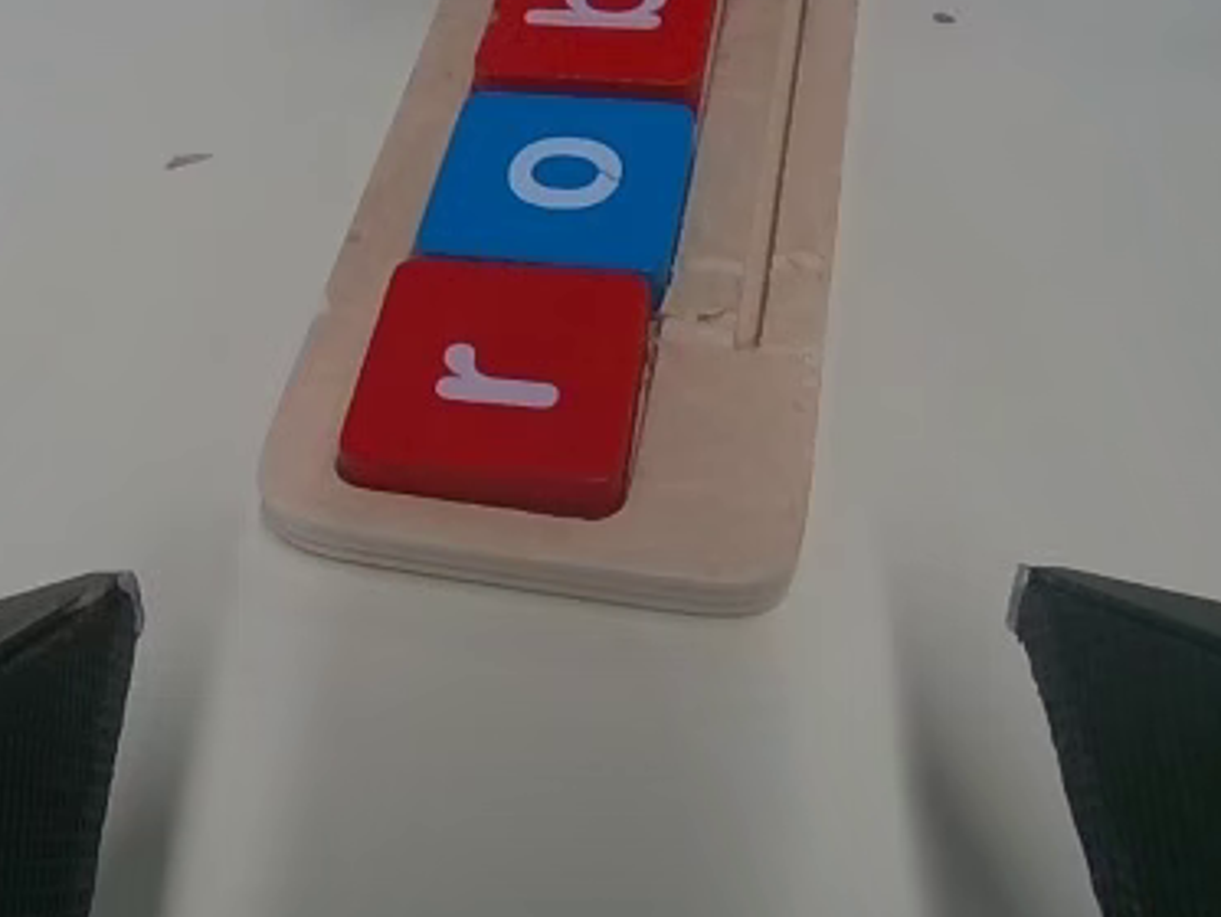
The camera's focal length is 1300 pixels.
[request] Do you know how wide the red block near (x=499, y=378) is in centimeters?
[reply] 3.0
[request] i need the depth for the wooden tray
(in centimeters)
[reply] 13.2
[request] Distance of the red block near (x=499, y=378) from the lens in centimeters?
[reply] 14.0
